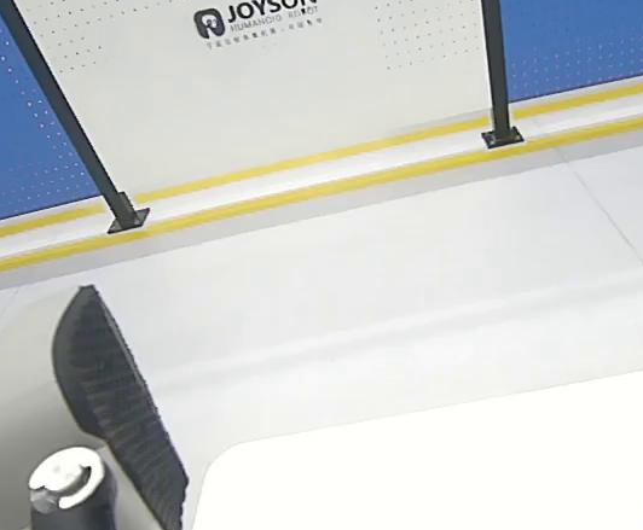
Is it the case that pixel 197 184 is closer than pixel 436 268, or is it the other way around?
pixel 436 268

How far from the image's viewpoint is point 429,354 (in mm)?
1372

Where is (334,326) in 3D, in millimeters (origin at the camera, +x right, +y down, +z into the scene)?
(34, 165, 1553)

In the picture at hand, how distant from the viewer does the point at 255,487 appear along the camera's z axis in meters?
0.45

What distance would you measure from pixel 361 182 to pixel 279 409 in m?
0.96

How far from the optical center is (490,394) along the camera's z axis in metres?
1.22

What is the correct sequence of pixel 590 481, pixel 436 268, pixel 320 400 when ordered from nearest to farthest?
pixel 590 481
pixel 320 400
pixel 436 268

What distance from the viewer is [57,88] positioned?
2.11m

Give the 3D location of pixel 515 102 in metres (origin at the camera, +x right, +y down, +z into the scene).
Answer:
(0.694, -0.592, 2.042)

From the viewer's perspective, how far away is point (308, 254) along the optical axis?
6.045 feet

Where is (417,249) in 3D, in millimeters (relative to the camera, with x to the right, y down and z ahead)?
(282, -47, 1702)

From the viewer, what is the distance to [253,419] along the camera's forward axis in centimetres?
139.3

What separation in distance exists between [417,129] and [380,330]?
949mm

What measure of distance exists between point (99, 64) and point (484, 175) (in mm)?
1309

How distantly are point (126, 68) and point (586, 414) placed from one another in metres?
2.00

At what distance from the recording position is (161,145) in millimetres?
2214

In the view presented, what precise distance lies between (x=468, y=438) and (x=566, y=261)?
118.6 cm

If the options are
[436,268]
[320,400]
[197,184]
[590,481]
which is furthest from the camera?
[197,184]

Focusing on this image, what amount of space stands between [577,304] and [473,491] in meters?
1.08

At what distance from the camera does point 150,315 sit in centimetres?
184.8

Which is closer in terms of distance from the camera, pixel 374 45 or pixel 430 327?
pixel 430 327

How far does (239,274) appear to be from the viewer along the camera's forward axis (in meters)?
1.86

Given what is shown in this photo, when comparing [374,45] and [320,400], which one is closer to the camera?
[320,400]
